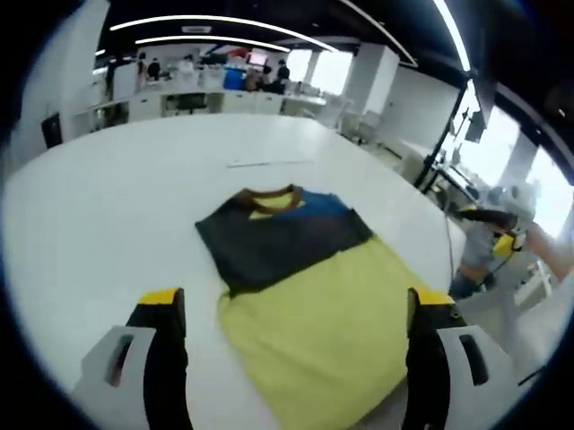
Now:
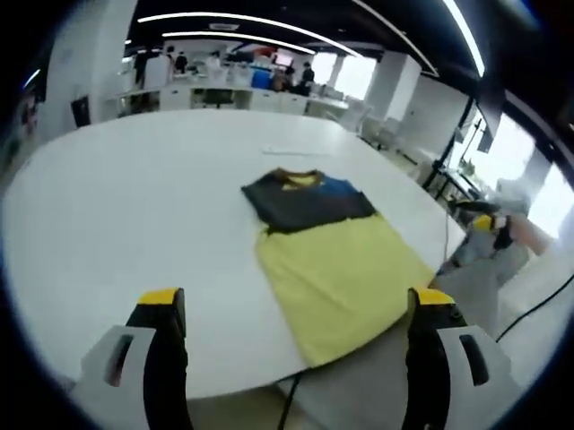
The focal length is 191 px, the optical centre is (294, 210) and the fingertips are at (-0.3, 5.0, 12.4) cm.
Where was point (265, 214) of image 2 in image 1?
[225, 266]
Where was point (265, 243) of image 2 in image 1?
[228, 310]
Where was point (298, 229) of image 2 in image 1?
[271, 282]
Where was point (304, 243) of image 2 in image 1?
[280, 299]
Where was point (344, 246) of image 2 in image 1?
[333, 292]
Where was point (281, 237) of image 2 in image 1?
[248, 298]
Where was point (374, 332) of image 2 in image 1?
[377, 399]
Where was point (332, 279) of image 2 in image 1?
[318, 344]
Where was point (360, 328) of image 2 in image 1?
[358, 400]
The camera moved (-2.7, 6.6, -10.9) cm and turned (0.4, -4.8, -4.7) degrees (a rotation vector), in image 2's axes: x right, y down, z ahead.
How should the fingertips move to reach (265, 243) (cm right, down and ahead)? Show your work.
Same point in image 1: (228, 310)
Lens distortion: too large to triangulate
Depth ≈ 32.5 cm
Right of the camera = (x − centre x) × depth ÷ focal length = (265 − 294) × 32.5 ÷ 191 = -4.9 cm
Down from the camera = (y − centre y) × depth ÷ focal length = (243 − 210) × 32.5 ÷ 191 = 5.6 cm
From the fingertips = (right, down, depth) − fingertips = (-4.9, 5.6, 32.5) − (-0.3, 5.0, 12.4) = (-4.6, 0.6, 20.1) cm
Between the fingers? no
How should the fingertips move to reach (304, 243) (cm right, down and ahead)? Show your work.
Same point in image 1: (280, 299)
Lens distortion: too large to triangulate
Depth ≈ 35.1 cm
Right of the camera = (x − centre x) × depth ÷ focal length = (304 − 294) × 35.1 ÷ 191 = 1.8 cm
Down from the camera = (y − centre y) × depth ÷ focal length = (243 − 210) × 35.1 ÷ 191 = 6.1 cm
From the fingertips = (right, down, depth) − fingertips = (1.8, 6.1, 35.1) − (-0.3, 5.0, 12.4) = (2.1, 1.1, 22.7) cm
Between the fingers? no
